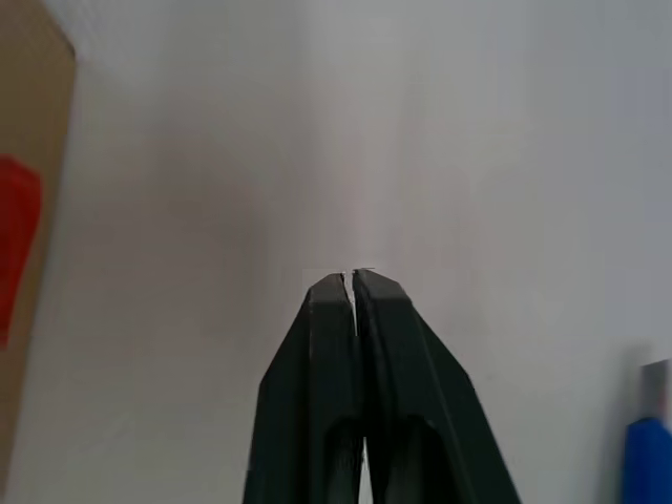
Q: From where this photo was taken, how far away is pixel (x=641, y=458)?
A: ~13.4 cm
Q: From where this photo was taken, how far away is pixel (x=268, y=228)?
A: ~14.4 cm
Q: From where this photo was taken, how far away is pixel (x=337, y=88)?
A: ~16.1 cm
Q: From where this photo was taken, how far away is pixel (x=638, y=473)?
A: ~13.3 cm
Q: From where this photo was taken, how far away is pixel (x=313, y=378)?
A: ~6.1 cm
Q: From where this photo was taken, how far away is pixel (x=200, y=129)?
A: ~15.0 cm
